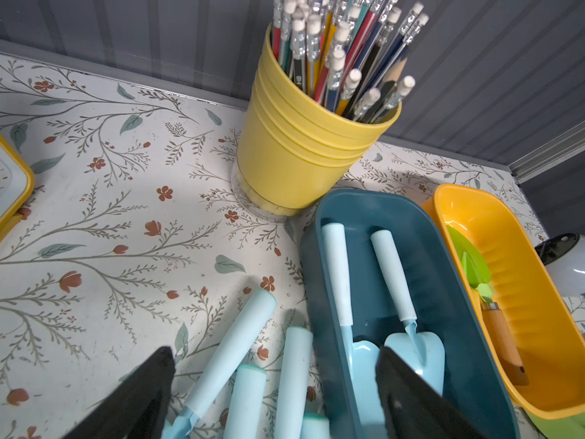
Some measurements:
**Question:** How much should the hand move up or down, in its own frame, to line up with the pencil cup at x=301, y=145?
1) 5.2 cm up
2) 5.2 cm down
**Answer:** 1

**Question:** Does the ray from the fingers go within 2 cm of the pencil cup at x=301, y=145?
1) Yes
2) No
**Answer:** 2

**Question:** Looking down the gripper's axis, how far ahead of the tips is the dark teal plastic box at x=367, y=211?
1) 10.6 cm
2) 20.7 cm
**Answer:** 2

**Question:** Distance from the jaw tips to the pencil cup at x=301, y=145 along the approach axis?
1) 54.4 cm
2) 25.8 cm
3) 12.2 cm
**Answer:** 3

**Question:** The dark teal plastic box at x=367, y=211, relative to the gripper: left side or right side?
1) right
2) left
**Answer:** 1

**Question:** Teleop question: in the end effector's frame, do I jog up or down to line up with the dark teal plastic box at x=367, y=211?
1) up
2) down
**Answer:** 2

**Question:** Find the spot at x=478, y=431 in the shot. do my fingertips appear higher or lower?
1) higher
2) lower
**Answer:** 1

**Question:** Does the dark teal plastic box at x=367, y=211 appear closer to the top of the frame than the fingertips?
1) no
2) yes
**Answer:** 2

